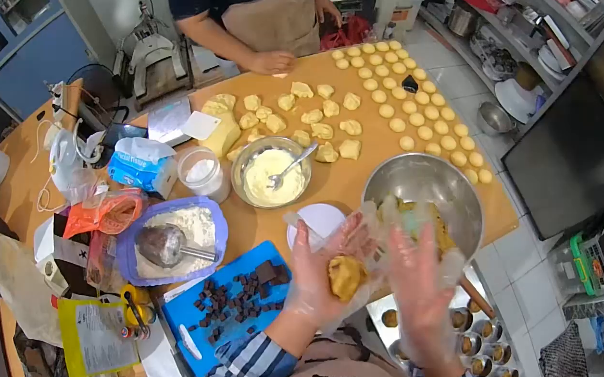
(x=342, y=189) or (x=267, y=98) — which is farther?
(x=267, y=98)

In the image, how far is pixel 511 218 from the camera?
615 millimetres

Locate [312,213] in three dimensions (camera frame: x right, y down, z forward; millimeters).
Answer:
(21, 50, 597)

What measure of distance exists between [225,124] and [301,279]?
0.524 m

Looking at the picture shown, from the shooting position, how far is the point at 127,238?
0.587 metres

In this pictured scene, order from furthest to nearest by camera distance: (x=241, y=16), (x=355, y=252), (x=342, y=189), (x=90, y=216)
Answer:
(x=241, y=16) → (x=342, y=189) → (x=90, y=216) → (x=355, y=252)

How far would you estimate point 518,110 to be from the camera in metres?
1.469

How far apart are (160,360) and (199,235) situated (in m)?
0.302

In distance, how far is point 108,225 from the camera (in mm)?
465

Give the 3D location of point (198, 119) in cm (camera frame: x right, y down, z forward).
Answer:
(-27.9, -19.2, 75.1)

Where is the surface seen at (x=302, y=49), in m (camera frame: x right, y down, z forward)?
(-0.002, -0.444, 0.865)

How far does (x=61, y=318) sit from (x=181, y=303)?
0.272 meters

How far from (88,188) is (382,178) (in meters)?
0.766

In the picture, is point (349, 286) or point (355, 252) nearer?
point (349, 286)

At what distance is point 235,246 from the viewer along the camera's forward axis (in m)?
0.632

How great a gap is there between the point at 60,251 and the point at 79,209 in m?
0.096

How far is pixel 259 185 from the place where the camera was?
665 mm

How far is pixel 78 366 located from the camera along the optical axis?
0.351m

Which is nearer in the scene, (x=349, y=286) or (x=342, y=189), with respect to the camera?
(x=349, y=286)

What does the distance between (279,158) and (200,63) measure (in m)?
1.404

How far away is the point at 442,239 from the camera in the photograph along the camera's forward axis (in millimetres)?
560

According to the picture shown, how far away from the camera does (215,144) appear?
0.712m

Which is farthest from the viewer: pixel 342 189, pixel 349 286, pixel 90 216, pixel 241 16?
pixel 241 16
